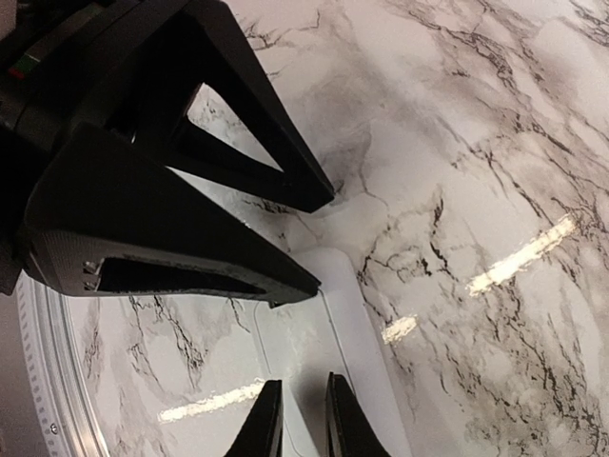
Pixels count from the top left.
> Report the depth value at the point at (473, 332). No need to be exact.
10 cm
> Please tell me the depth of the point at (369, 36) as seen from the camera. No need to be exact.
14 cm
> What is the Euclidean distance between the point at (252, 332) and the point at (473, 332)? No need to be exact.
9 cm
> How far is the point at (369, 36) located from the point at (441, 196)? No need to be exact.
9 cm
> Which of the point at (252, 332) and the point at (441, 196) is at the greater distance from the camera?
The point at (252, 332)
